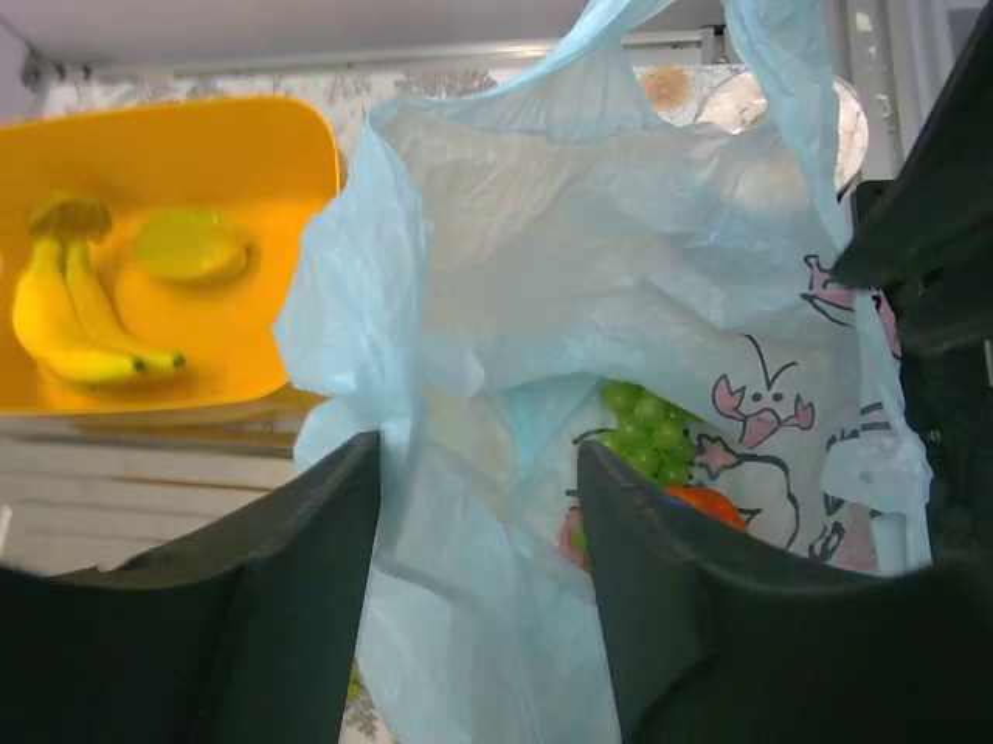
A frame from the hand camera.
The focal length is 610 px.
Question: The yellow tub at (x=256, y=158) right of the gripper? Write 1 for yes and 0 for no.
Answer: 0

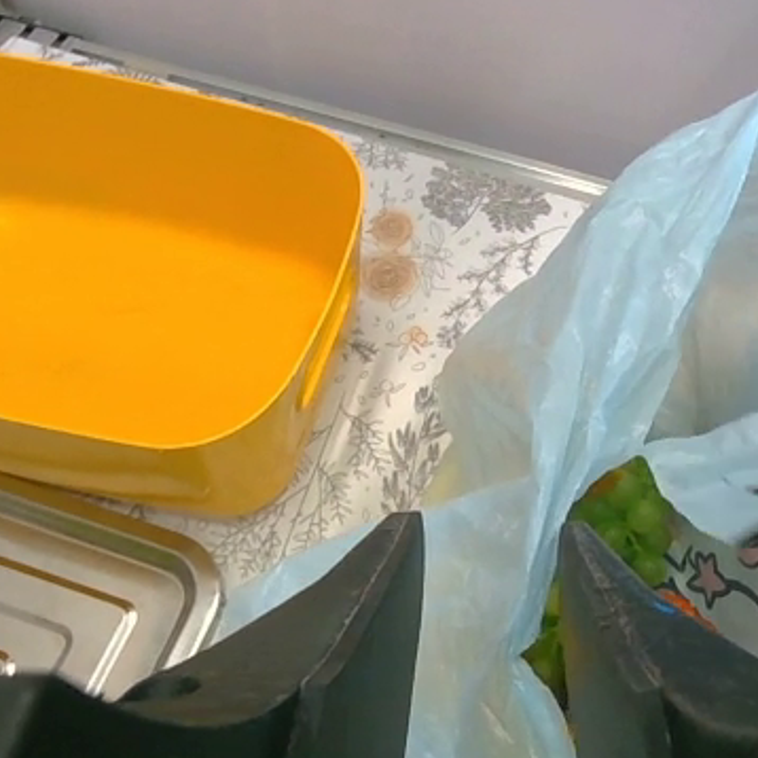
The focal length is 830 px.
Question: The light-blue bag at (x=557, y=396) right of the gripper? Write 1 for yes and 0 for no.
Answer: 1

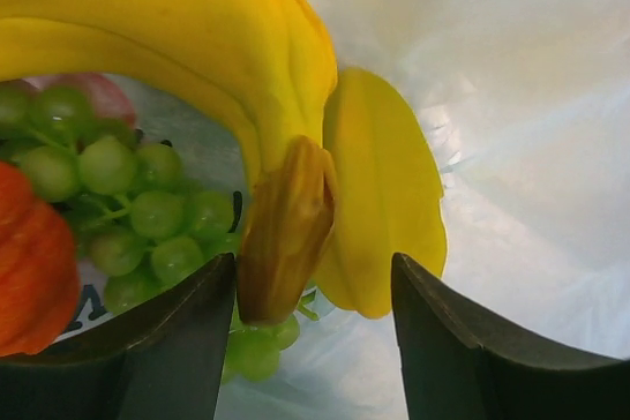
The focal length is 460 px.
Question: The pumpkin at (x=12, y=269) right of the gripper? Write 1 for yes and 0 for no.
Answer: 0

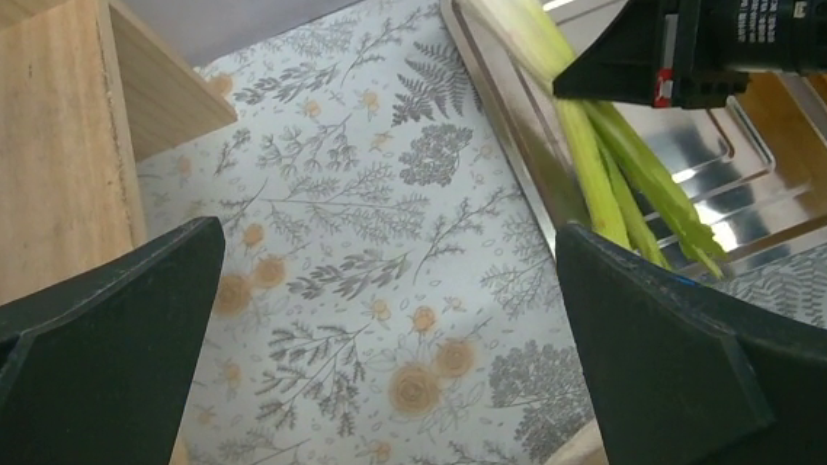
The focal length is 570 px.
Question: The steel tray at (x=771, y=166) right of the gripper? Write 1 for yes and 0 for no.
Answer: 1

